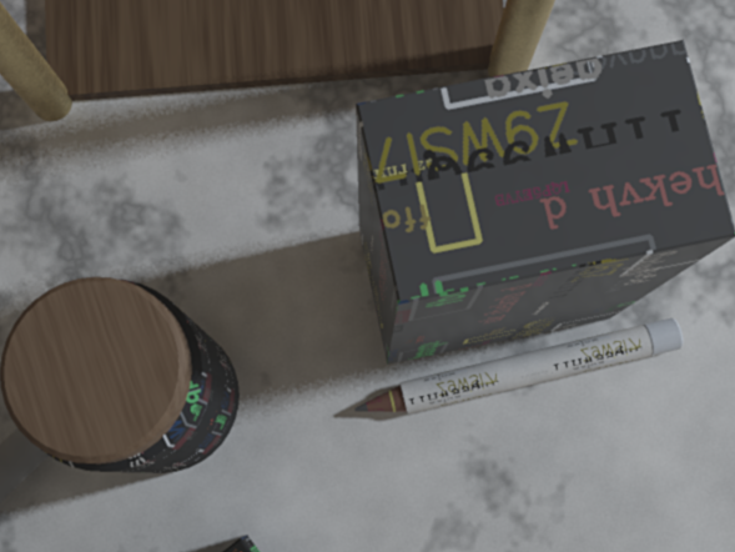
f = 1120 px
Does the marker seen at column 529, row 369 fall at a range of less than 300 millimeters from the camera?
no

What is the direct line distance between the marker seen at column 529, row 369 and the jar seen at column 116, row 380?
It's about 193 millimeters.

Is the jar seen at column 116, row 380 in front of the surface at column 356, row 59, as seen from the camera?
yes

Of the surface at column 379, row 33 and the box seen at column 534, row 199, which is a longer way from the camera?
I think the surface at column 379, row 33.

depth from camera for the surface at column 35, row 409
It's about 350 millimeters away.

Can you estimate how far the box seen at column 534, row 199 is from the surface at column 35, row 409?
approx 168 millimeters

